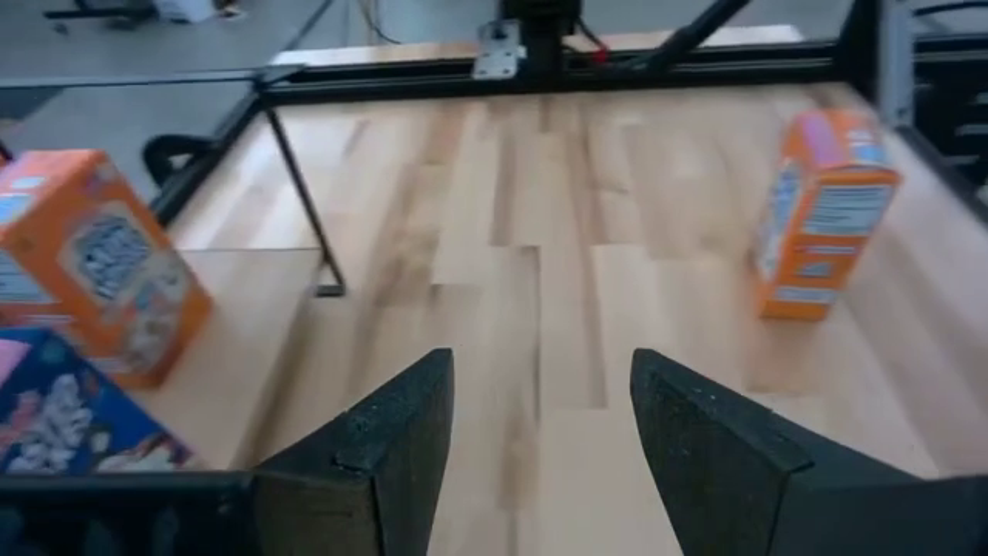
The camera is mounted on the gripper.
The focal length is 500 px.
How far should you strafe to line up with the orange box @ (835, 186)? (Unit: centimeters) 17.8 right
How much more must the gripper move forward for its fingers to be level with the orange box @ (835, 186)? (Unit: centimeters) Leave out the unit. 18.3
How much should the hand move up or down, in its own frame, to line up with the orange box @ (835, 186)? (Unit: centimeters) 1.2 up
